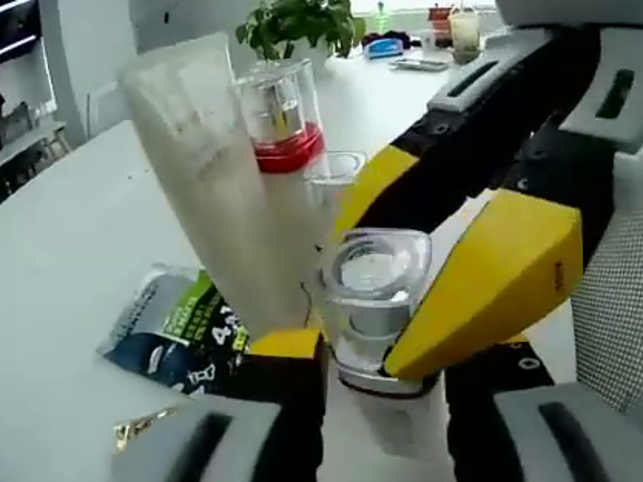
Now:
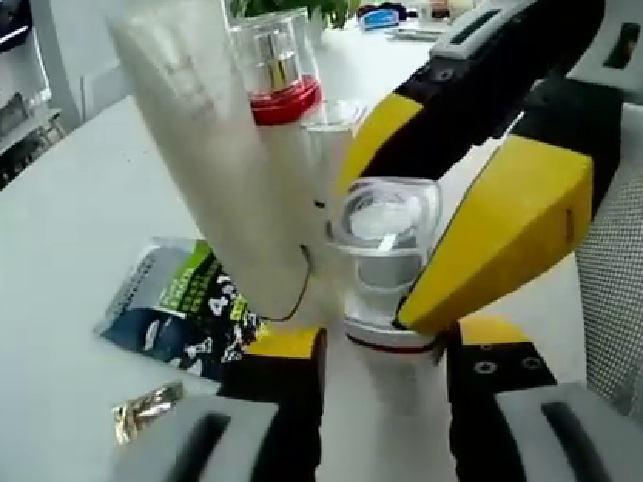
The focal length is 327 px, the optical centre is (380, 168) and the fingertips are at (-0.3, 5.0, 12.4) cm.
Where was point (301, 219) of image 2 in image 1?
[301, 259]
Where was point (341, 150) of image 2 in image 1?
[341, 196]
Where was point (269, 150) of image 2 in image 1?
[271, 195]
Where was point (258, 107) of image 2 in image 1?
[262, 155]
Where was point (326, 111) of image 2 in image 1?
[328, 163]
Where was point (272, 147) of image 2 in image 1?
[275, 191]
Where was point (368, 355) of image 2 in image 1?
[359, 398]
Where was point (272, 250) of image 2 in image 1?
[272, 288]
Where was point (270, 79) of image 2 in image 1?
[274, 128]
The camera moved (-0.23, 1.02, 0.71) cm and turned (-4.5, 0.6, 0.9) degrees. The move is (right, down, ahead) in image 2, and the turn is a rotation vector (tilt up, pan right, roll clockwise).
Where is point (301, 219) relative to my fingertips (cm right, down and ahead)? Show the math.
Same point in image 1: (301, 259)
Lens distortion: too large to triangulate
Depth by eye: about 15.5 cm
Right of the camera = (x - centre x) * depth / focal length = (301 - 380) * 15.5 / 327 = -3.7 cm
Down from the camera = (y - centre y) * depth / focal length = (219 - 168) * 15.5 / 327 = 2.4 cm
From the fingertips = (right, down, depth) - fingertips = (-3.7, 2.4, 15.5) - (-0.3, 5.0, 12.4) = (-3.4, -2.6, 3.1) cm
Between the fingers? no
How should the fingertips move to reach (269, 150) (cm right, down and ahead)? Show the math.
Same point in image 1: (271, 195)
Lens distortion: too large to triangulate
Depth by eye: about 13.9 cm
Right of the camera: about -4.9 cm
Down from the camera: about -0.8 cm
From the fingertips = (right, down, depth) - fingertips = (-4.9, -0.8, 13.9) - (-0.3, 5.0, 12.4) = (-4.6, -5.8, 1.5) cm
Between the fingers? no
